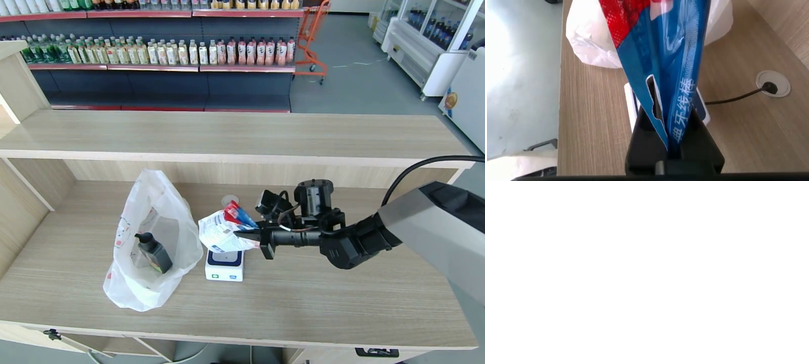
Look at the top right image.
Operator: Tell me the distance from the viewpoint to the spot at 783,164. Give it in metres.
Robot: 0.222
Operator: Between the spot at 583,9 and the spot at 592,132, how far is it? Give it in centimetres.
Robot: 22.1
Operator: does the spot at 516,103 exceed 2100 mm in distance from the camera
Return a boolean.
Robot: false
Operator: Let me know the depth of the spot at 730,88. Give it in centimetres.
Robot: 28.4
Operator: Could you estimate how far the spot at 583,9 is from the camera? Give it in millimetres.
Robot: 298
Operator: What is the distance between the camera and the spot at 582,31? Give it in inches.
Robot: 11.6
